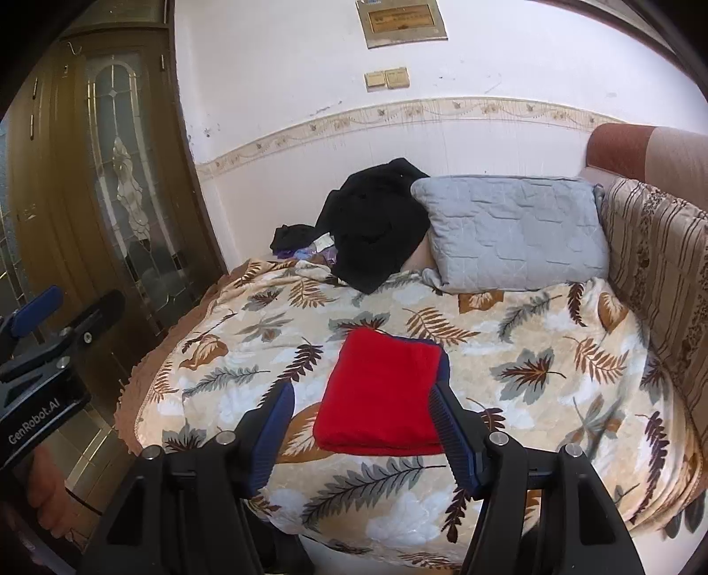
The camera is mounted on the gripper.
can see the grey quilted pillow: 1
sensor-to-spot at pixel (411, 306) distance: 69 centimeters
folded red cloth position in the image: (383, 394)
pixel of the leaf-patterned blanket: (553, 354)
